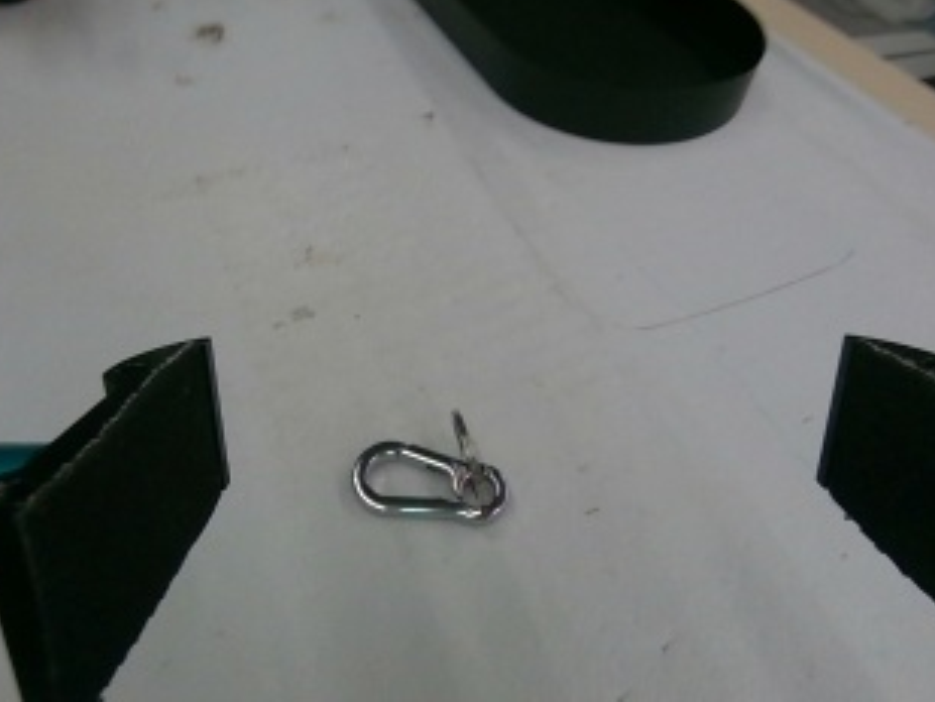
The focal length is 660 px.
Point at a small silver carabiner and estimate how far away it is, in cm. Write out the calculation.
Location: (479, 488)
Edges: (369, 508), (481, 463)
Apparent size = √((481 - 369)² + (508 - 463)²) = 121 px
Real size ≈ 3.8 cm
Depth = focal length · real size / apparent size = 660 · 3.8 / 121 = 20.7 cm
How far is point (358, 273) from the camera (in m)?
0.27
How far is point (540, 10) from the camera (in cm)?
42.1
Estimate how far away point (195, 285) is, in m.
0.26
